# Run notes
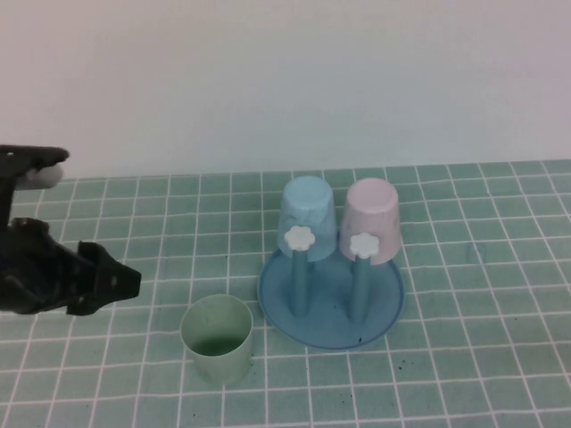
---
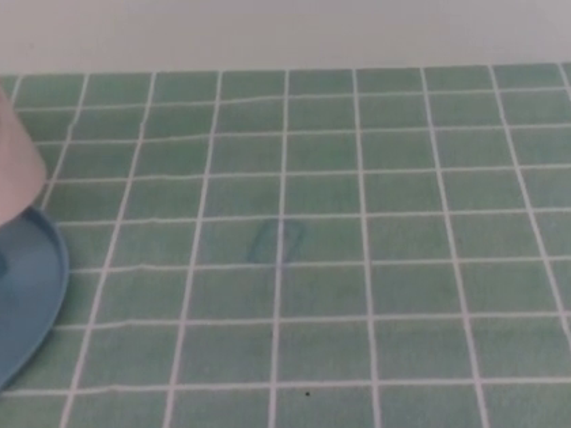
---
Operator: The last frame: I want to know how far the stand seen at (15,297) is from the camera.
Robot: About 440 mm.
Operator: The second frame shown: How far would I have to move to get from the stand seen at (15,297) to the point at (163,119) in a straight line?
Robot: approx 170 mm
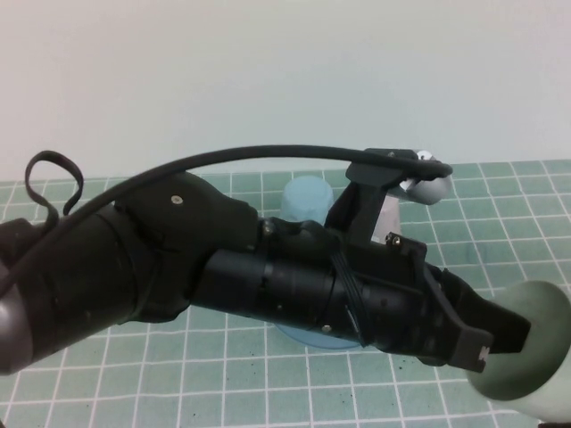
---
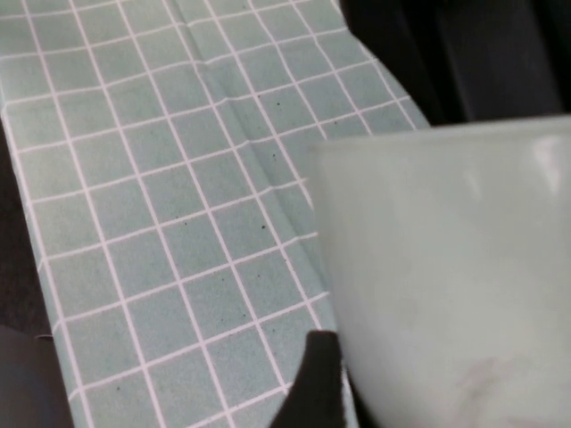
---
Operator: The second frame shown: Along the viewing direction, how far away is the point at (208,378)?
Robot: Close to 398 mm.
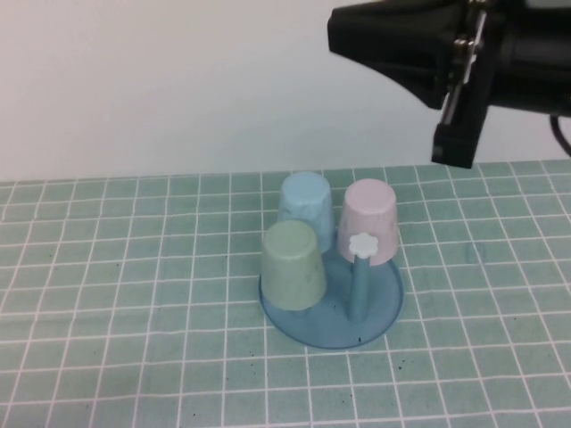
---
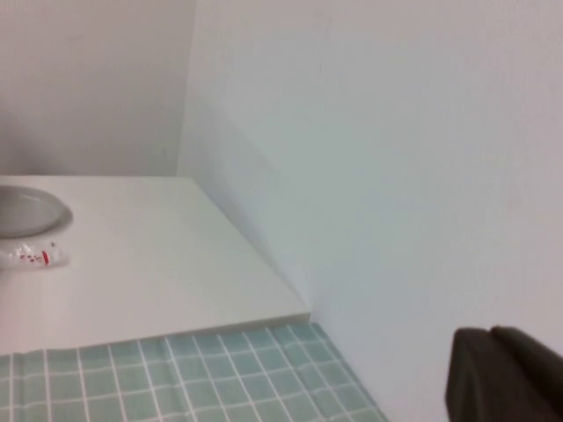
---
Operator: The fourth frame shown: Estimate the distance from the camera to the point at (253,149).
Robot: 471 mm or so.
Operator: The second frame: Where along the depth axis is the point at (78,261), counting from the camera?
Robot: Looks like 464 mm.
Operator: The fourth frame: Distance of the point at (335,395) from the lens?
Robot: About 87 mm.
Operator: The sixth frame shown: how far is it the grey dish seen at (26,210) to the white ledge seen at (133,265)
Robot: I get 289 mm.
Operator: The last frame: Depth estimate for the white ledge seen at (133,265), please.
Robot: 966 mm or so.
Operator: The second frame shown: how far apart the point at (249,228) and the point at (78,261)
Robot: Best guess: 97 mm.
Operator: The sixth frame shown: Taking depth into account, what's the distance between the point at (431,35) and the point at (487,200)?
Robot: Looks like 206 mm.
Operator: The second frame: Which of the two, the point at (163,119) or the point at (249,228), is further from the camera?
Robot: It would be the point at (163,119).
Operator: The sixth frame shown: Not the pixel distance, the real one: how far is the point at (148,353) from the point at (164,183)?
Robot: I get 661 mm.
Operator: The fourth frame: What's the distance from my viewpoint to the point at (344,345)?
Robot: Roughly 105 mm from the viewpoint.
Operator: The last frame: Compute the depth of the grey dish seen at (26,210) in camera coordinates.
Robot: The grey dish seen at (26,210) sits about 1083 mm away.
